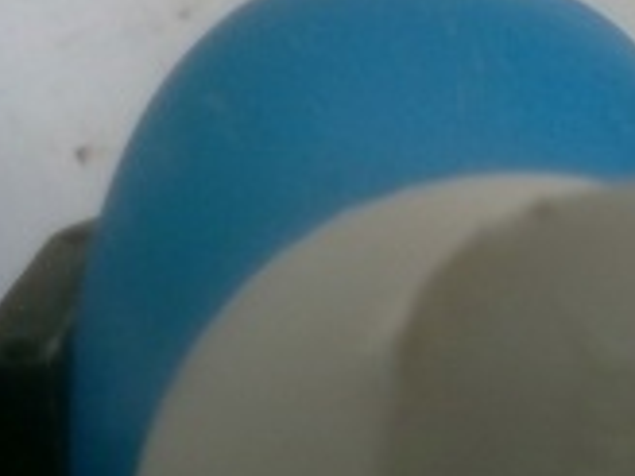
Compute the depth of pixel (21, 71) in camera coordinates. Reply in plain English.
Roughly 36.2 cm from the viewpoint.
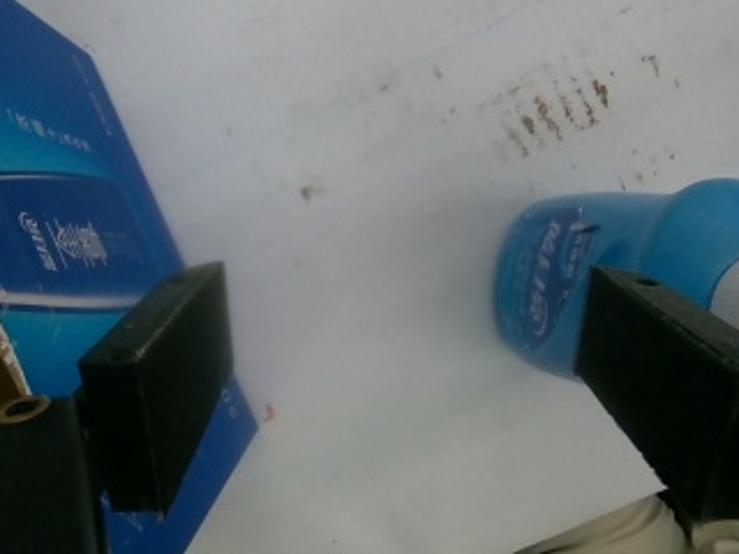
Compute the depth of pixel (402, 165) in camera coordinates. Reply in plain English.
Roughly 29.3 cm from the viewpoint.
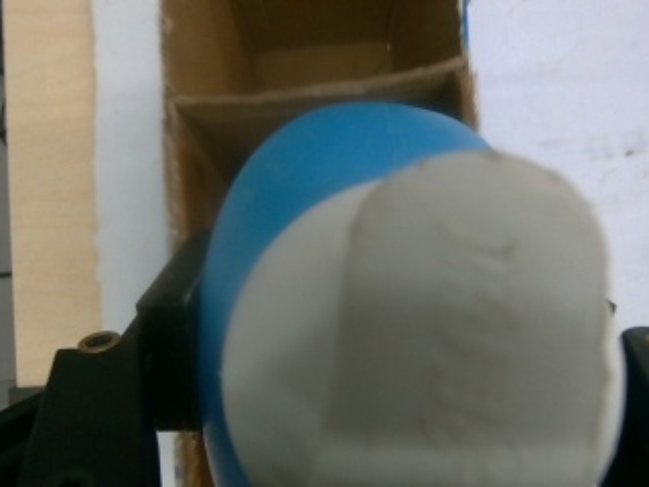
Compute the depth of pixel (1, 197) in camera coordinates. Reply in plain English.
Roughly 95.0 cm from the viewpoint.
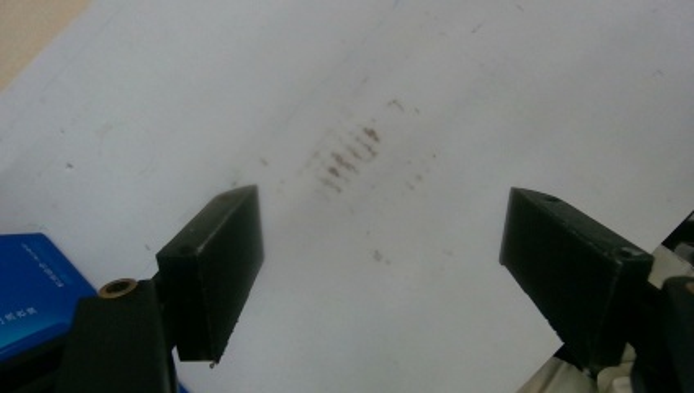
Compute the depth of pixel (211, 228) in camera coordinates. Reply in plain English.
Roughly 7.8 cm from the viewpoint.
